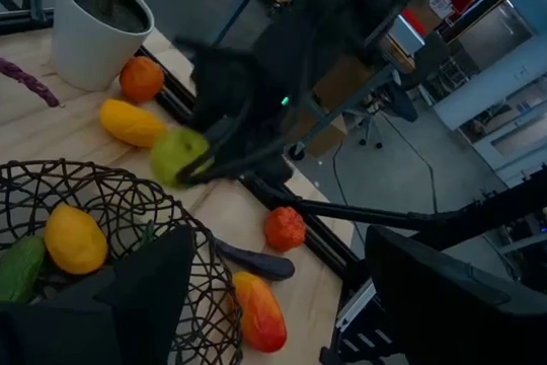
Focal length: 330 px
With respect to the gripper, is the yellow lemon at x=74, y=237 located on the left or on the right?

left

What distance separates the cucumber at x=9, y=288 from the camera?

29.8 centimetres

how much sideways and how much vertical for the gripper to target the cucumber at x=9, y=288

left by 23.4 centimetres; down by 13.5 centimetres

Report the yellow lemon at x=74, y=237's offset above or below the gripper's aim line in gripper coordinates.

down by 10.9 centimetres

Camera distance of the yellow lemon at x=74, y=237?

33.4 centimetres

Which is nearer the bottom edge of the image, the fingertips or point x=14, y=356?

point x=14, y=356

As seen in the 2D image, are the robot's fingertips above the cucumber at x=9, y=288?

yes

